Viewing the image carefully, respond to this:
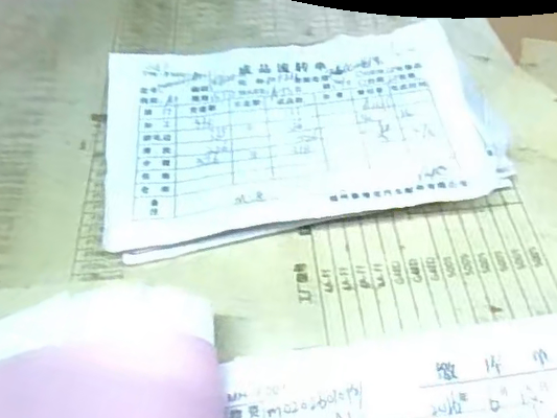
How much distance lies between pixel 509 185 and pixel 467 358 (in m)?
0.081

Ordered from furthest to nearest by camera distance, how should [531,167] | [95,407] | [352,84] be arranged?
[352,84], [531,167], [95,407]

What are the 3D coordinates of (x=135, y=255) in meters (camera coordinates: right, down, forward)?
(-0.052, 0.017, 0.228)

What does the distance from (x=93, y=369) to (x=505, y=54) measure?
231 mm

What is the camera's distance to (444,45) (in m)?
0.276

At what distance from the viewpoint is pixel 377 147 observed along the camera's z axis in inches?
9.56

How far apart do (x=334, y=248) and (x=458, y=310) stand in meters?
0.049

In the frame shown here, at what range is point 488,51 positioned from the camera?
291 millimetres

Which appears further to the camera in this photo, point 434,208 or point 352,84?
point 352,84

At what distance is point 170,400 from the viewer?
0.168 m

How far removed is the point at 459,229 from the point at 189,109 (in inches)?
4.83

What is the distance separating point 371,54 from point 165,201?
116 mm

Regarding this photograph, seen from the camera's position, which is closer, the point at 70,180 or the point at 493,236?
the point at 493,236

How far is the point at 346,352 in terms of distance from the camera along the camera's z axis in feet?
0.640

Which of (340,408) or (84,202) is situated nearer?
(340,408)

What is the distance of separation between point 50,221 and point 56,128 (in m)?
0.053

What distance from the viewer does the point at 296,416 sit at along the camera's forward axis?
181 mm

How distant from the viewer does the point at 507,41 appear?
0.975ft

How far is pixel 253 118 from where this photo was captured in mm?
260

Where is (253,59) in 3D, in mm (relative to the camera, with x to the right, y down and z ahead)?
(-11, -67, 276)

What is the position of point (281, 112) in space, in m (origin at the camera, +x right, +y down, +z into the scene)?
(0.001, -0.041, 0.262)

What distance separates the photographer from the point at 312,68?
0.903 feet

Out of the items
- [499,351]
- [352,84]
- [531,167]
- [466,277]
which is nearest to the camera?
[499,351]
